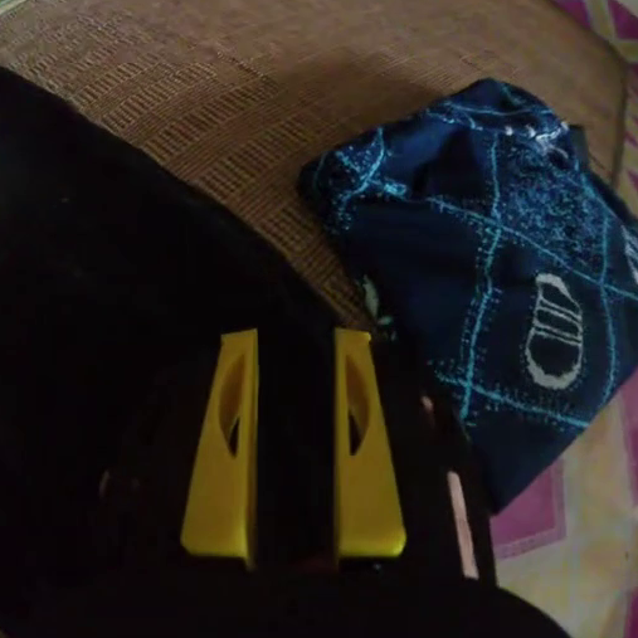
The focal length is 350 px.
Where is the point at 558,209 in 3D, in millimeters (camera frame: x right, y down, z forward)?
(202, -93, 257)

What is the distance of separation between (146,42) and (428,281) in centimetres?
44.6

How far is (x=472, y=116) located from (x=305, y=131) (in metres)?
0.153

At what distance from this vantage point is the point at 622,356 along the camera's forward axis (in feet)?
0.747

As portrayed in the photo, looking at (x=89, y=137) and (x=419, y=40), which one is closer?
(x=89, y=137)

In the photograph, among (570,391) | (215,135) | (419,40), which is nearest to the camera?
(570,391)

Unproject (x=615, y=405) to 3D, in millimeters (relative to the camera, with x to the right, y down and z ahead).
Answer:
(296, 82, 278)

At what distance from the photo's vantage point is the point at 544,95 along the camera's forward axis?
480 mm

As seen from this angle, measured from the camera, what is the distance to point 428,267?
0.765ft

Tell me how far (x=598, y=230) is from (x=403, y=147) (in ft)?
0.643

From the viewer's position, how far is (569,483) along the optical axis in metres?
0.242

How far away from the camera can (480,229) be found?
238 millimetres

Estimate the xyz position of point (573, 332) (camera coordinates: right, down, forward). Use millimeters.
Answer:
(187, 8, 226)

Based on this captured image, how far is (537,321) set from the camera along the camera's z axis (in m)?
0.228

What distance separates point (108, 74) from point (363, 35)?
0.341 metres

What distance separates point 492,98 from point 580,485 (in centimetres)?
37.4

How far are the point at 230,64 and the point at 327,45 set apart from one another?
0.136m

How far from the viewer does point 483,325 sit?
0.227 m

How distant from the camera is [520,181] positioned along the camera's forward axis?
25.2 cm

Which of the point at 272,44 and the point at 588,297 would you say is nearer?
the point at 588,297

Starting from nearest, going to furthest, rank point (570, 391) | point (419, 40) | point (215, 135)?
point (570, 391), point (215, 135), point (419, 40)

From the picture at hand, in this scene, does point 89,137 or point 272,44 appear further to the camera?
point 272,44

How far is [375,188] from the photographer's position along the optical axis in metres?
0.235
